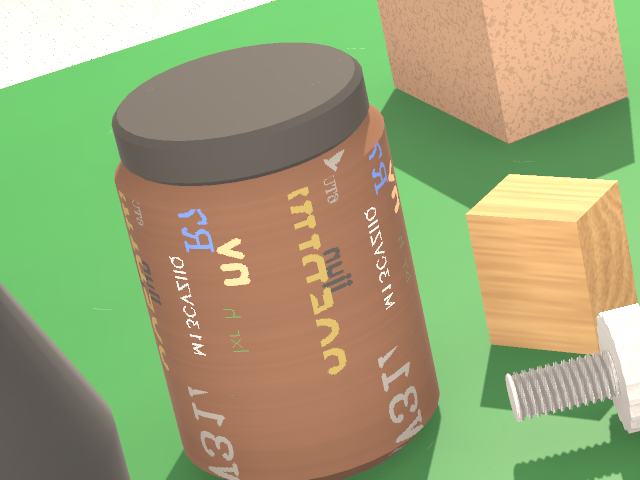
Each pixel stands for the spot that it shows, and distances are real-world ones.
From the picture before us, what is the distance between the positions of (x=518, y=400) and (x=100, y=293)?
0.780ft

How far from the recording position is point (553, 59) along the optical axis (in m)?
0.990

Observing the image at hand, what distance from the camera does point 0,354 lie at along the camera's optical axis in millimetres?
412

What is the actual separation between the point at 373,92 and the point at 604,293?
0.921 feet

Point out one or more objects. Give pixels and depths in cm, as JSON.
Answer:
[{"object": "bolt", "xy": [588, 374], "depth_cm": 75.7}]

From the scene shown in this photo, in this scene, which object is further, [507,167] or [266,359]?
[507,167]

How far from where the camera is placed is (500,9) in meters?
0.972

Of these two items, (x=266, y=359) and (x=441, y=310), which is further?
(x=441, y=310)

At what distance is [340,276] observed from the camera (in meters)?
0.747

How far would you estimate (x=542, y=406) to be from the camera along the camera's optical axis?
75.9cm

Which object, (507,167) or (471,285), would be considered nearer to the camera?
(471,285)

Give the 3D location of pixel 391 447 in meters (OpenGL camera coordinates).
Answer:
(0.022, -0.065, -0.774)

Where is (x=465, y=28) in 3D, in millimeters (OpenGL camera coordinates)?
(58, 85, -989)

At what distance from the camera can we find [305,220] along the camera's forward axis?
735 mm

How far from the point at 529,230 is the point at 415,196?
16.0 cm

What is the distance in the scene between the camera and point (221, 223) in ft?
2.406

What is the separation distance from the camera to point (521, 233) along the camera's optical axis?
31.91 inches
